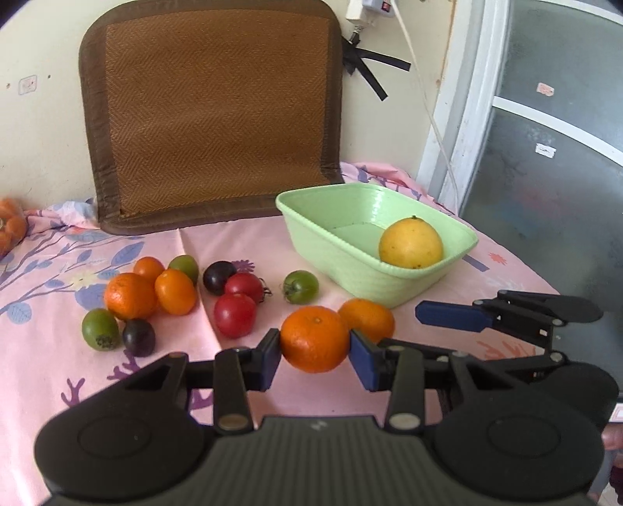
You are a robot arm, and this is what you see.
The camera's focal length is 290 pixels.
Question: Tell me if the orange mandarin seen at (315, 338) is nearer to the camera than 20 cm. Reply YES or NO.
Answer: YES.

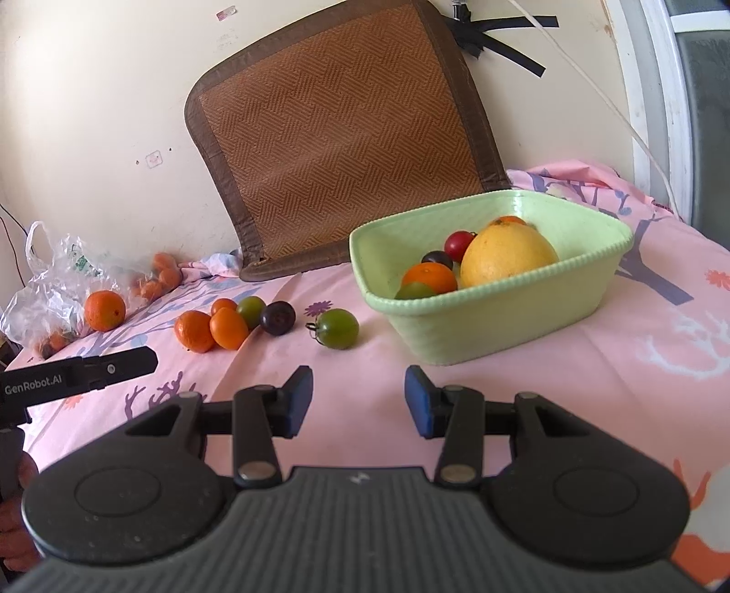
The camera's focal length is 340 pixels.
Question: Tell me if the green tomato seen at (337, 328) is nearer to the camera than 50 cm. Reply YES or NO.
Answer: YES.

